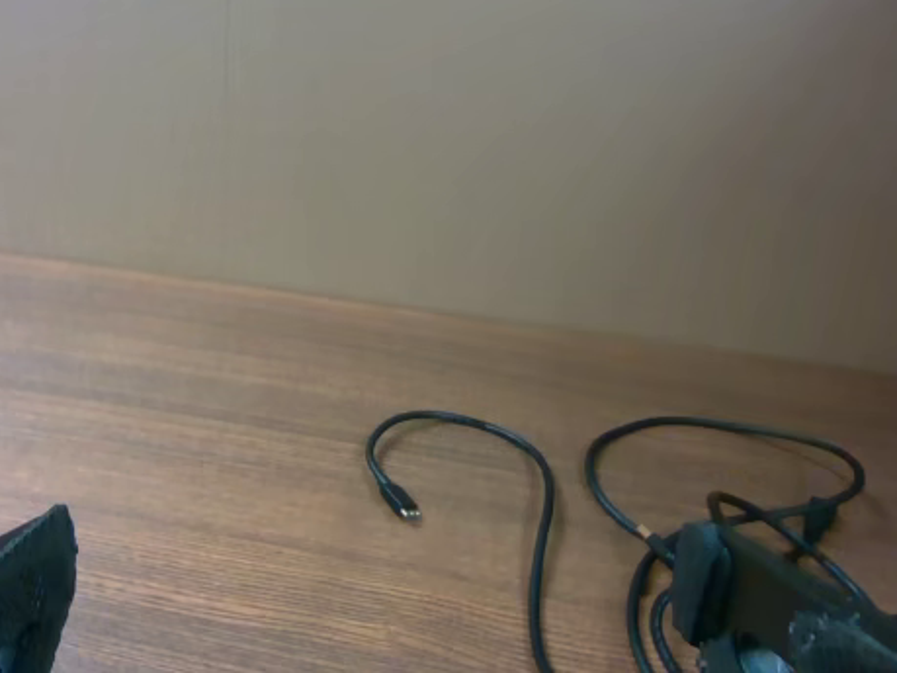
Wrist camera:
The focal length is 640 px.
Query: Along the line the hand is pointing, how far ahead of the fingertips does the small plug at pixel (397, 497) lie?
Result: Around 8.9 in
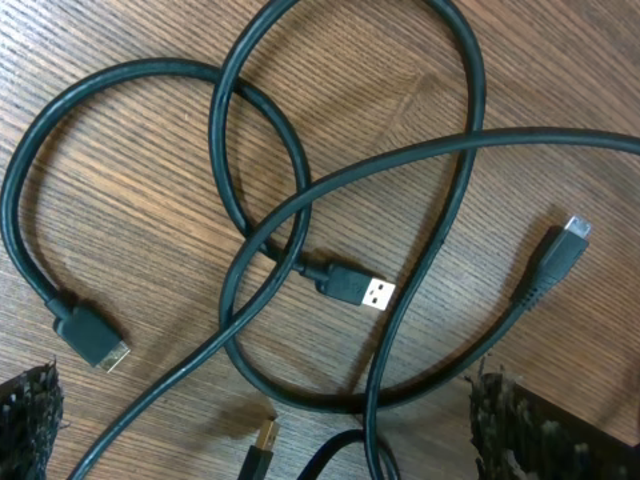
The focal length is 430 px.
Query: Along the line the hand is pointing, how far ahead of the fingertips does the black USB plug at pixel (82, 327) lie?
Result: Around 2.1 in
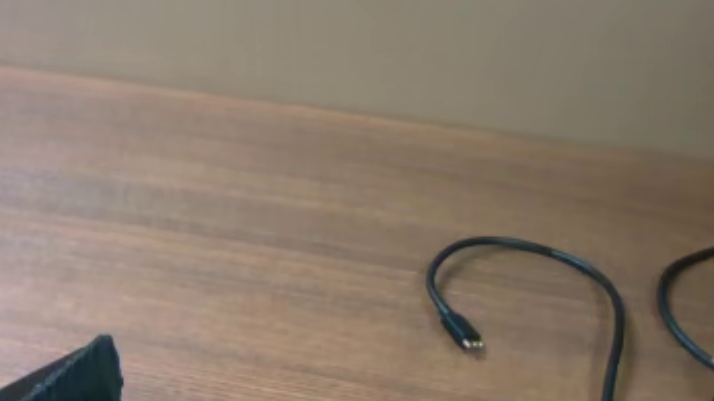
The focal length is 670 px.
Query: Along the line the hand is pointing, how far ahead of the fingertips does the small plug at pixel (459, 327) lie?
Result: Around 8.9 in
